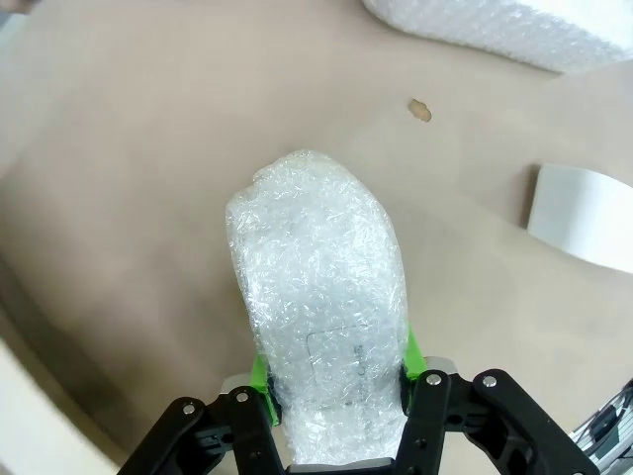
> Less than 10 centimetres between the lens and the spot at pixel column 234, row 101? Yes or no?
no
> I want to know how far the table at column 148, row 149 is from the camera. Give it in cm. No need to be exact. Leave out the unit.
20
> Could you figure out which of the spot at pixel column 96, row 96 and the spot at pixel column 565, row 313 is farther away?
spot at pixel column 565, row 313
> What is the Euclidean distance between the table at column 148, row 149 and the spot at pixel column 204, row 355 (cm)? No need to be exact. Leave out the unit.
14
> Could you work out the distance between the spot at pixel column 96, row 96 and the spot at pixel column 234, row 101 (cm)? No need to be exact. Leave out the unit.
10
> Please verify whether the lens is less than 8.8 centimetres from the spot at pixel column 601, row 116. Yes or no?
no
> Determine whether the spot at pixel column 204, row 355 is positioned farther from the camera than the spot at pixel column 442, row 117. Yes or no?
yes
> What depth does the camera see the spot at pixel column 65, row 235 at (cm)? No need to be exact. Leave out the unit.
21
